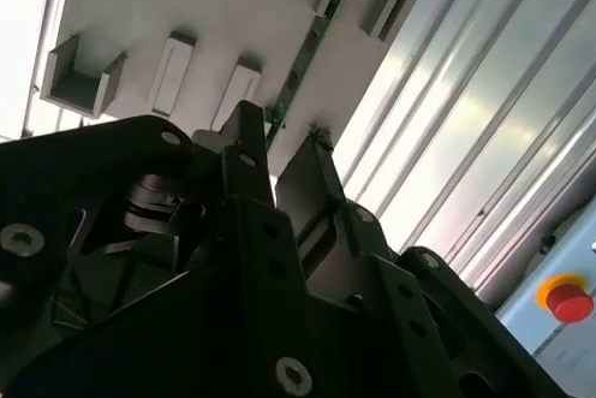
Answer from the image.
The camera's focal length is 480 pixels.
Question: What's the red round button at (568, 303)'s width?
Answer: 2.7 cm.

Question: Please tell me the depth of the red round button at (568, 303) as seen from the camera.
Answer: 34.8 cm.

